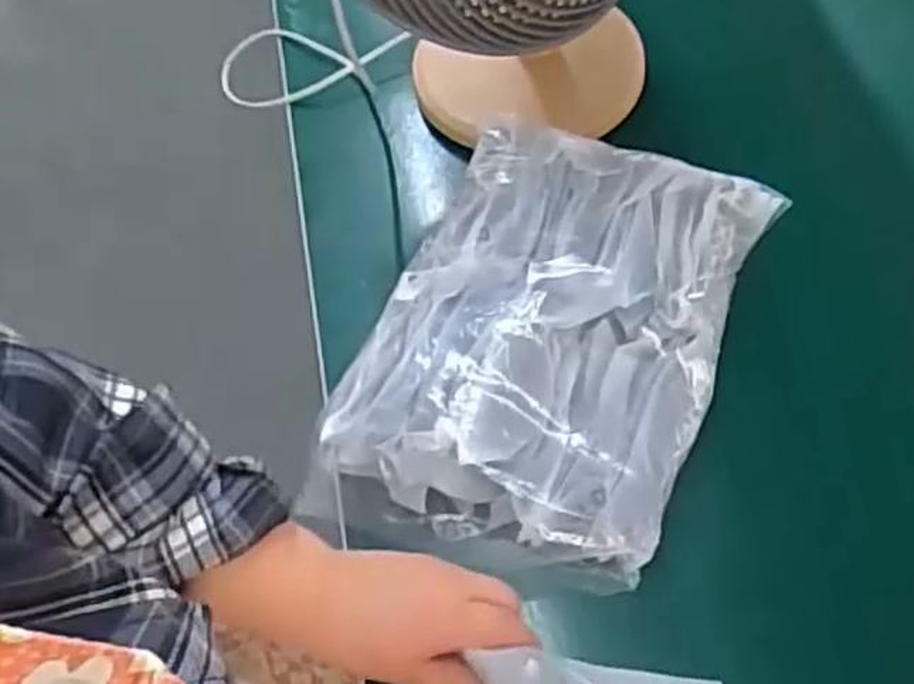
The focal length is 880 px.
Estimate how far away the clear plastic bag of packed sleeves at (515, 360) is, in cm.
57.1
